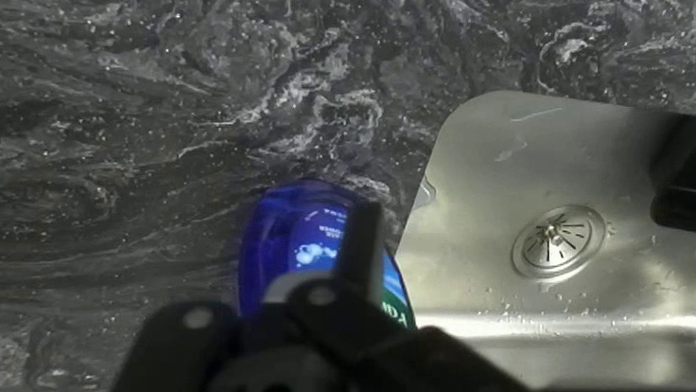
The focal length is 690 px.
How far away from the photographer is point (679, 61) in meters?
0.46

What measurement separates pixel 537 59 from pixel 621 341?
545 mm

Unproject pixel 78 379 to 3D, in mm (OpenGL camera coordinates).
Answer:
(-199, -136, -568)

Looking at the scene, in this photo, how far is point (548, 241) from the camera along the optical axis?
783 millimetres

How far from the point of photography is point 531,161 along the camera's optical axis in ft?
2.28

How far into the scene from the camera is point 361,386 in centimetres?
10.0

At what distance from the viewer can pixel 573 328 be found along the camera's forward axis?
0.85 metres

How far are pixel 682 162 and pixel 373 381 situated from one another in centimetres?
66.7

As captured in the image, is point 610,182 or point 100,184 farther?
point 610,182

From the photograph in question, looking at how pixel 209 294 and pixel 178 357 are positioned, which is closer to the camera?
pixel 178 357

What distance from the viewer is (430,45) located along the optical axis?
42.1 cm

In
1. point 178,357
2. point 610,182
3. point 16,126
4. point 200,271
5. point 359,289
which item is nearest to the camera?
point 178,357

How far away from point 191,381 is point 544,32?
0.38 m

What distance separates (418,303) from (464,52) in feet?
1.36

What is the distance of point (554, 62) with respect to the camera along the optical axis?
1.451 ft

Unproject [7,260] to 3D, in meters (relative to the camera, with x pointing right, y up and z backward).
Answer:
(-0.214, -0.040, -0.483)

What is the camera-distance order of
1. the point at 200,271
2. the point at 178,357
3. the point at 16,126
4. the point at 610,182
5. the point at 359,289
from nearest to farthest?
the point at 178,357 → the point at 359,289 → the point at 16,126 → the point at 200,271 → the point at 610,182

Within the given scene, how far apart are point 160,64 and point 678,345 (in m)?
0.76

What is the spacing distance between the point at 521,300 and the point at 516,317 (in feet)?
0.07

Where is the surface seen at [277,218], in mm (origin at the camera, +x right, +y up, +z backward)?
(-41, -13, -429)

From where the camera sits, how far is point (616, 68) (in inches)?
17.83

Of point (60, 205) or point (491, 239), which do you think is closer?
point (60, 205)

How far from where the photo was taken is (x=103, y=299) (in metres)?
0.52
